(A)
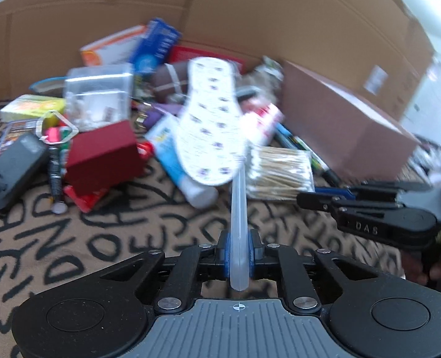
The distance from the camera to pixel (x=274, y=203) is 25.6 cm.
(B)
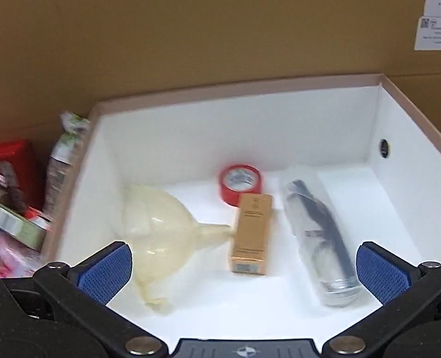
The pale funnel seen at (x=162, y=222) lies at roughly 31.1 cm from the camera.
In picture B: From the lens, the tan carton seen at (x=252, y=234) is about 31.4 cm away.
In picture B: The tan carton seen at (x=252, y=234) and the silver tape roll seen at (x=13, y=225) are 22.8 cm apart.
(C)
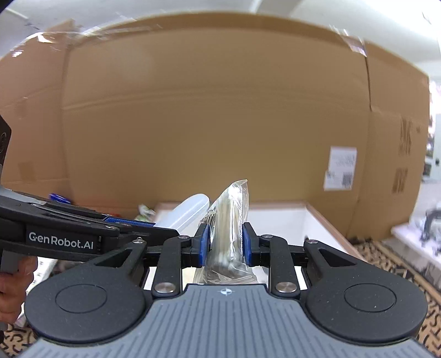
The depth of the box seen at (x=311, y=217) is 38.1 cm.
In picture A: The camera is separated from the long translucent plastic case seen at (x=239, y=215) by 15.4 cm.
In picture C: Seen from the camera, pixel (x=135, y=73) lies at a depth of 31.1 cm.
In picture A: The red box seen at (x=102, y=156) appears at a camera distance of 17.2 cm.
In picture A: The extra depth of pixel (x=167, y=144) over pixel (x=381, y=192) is 5.9 cm.
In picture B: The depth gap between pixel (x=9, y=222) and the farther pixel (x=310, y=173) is 8.2 cm.
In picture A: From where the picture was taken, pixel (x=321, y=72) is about 49.6 cm away.
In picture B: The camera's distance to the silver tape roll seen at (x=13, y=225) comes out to 28.6 cm.
